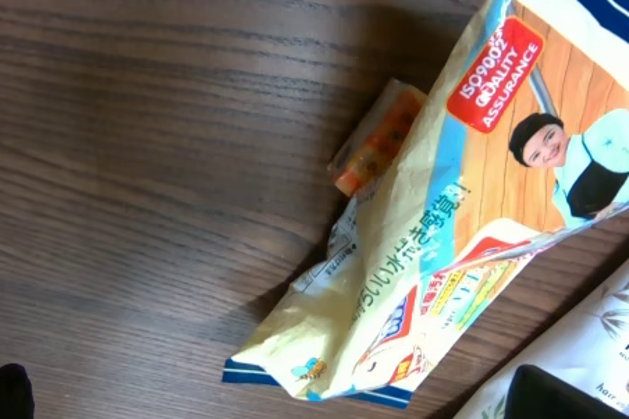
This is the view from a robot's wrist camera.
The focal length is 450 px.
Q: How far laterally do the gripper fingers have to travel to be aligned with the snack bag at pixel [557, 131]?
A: It's 9.4 cm to the right.
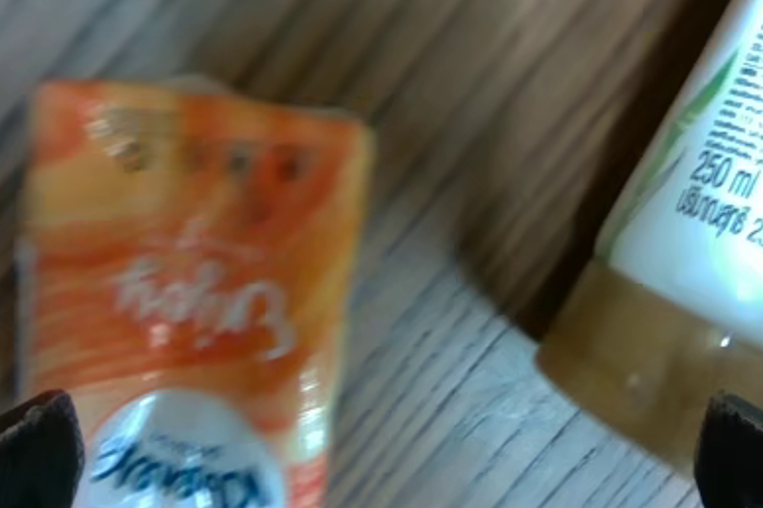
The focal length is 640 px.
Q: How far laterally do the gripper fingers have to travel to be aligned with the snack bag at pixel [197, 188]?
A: It's 3.1 cm to the left.
